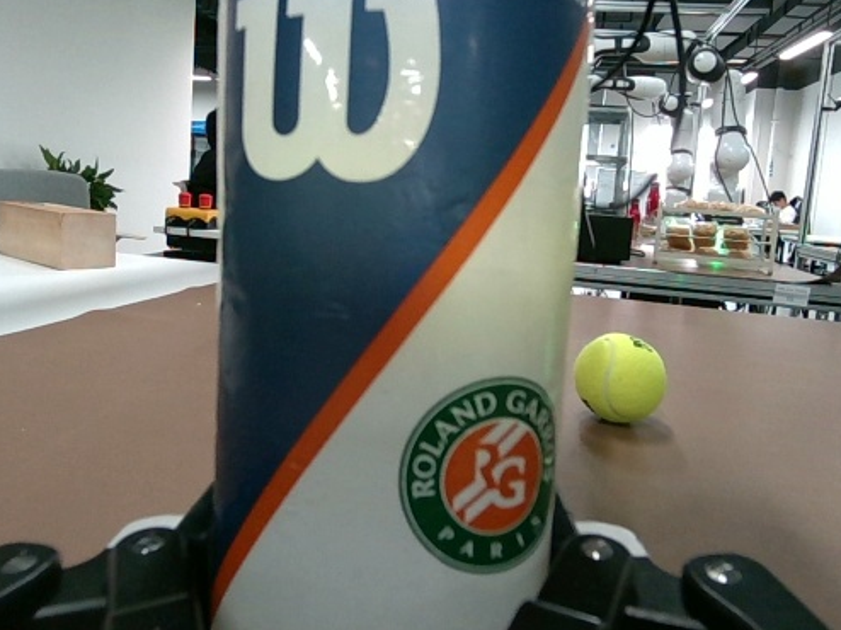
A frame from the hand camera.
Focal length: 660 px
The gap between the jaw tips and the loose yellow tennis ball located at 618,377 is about 34.1 centimetres.
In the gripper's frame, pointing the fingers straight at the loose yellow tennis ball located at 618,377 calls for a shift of 14.4 centimetres right and 5.0 centimetres down.
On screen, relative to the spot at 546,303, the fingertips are lower.
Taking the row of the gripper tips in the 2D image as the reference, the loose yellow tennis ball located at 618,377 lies above it.
